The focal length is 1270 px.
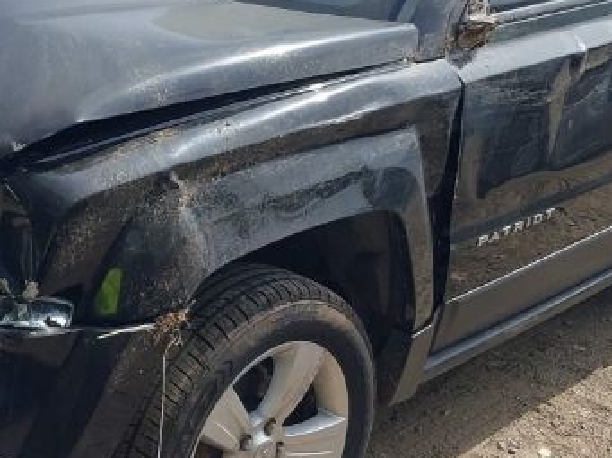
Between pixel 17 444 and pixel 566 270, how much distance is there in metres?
2.09

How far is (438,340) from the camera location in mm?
3407

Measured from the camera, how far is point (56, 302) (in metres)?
2.31

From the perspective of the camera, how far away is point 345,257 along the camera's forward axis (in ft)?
10.3

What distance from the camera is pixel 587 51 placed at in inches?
144

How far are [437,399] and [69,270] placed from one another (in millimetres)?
2238

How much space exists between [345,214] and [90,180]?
73 centimetres

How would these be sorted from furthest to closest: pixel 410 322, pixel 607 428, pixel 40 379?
pixel 607 428, pixel 410 322, pixel 40 379

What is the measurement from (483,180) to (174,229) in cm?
113

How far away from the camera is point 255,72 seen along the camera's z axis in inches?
107

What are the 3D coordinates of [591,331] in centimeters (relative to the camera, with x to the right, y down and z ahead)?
(110, 39, 508)

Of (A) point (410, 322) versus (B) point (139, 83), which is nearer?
(B) point (139, 83)

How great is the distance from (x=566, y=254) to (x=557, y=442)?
65 centimetres

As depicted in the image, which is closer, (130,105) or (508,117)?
(130,105)

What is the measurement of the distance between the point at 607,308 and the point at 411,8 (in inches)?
99.2

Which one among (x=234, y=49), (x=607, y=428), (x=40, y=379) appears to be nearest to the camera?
(x=40, y=379)

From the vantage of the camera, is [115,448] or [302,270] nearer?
[115,448]

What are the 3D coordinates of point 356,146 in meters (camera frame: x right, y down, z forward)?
(0.11, -0.19, 2.90)

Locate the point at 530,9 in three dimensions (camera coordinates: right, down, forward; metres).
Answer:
(0.61, -0.60, 3.49)

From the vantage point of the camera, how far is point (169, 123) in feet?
8.26

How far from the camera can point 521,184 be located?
137 inches

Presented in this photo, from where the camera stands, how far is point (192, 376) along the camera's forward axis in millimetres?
2579

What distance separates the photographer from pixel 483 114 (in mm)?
3265
